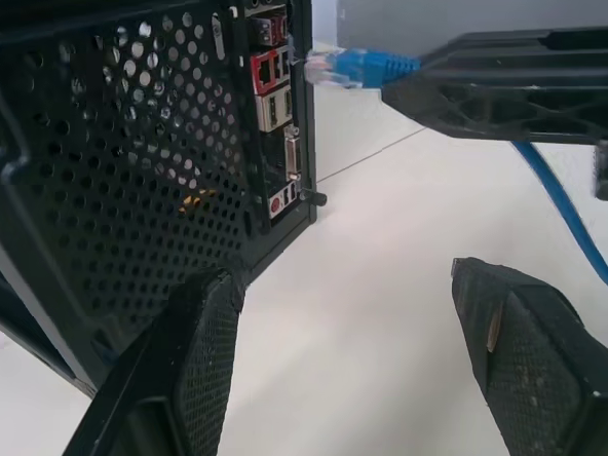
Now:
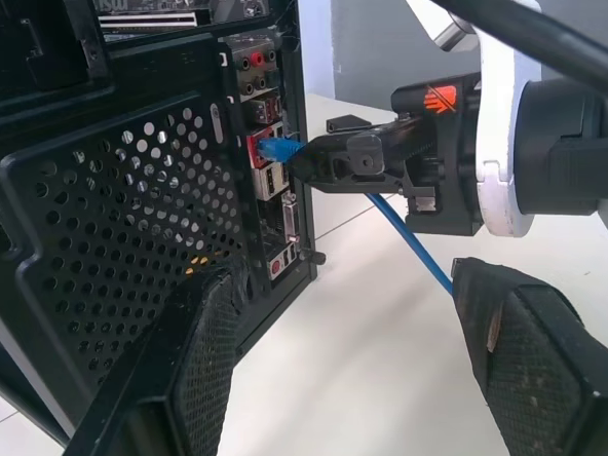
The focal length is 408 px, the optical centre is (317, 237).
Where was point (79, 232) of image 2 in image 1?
[69, 138]
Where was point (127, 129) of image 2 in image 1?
[121, 28]
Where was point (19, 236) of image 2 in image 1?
[2, 134]
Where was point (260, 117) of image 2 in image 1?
[264, 38]
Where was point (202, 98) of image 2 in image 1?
[204, 4]
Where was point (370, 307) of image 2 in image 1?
[370, 251]
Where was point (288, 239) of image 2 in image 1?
[288, 177]
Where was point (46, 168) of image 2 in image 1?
[32, 59]
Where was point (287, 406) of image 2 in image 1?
[284, 342]
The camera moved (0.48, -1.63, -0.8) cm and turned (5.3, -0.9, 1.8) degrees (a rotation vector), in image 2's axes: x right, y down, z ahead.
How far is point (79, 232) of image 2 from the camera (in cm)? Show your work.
In image 1: (69, 138)
Lens distortion: small
Without the rotation = (69, 138) rotated by (-5.3, 0.9, -1.8) degrees = (79, 185)
Shift in y = 185 - 232 = -47 px
Pixels from centre = 185 - 237 = -52 px
Depth = (focal length * move down - pixels from centre * move ahead) / shift = (408 * (-1.63) - (-52) * (-0.8)) / (-47) = (-665.04 - 41.6) / (-47) = -706.64 / (-47) = 15.0 cm
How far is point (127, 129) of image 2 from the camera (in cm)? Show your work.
In image 1: (121, 28)
Lens distortion: small
Without the rotation = (121, 28) rotated by (-5.3, 0.9, -1.8) degrees = (131, 81)
Shift in y = 81 - 129 = -48 px
Pixels from centre = 81 - 237 = -156 px
Depth = (focal length * move down - pixels from centre * move ahead) / shift = (408 * (-1.63) - (-156) * (-0.8)) / (-48) = (-665.04 - 124.8) / (-48) = -789.84 / (-48) = 16.5 cm
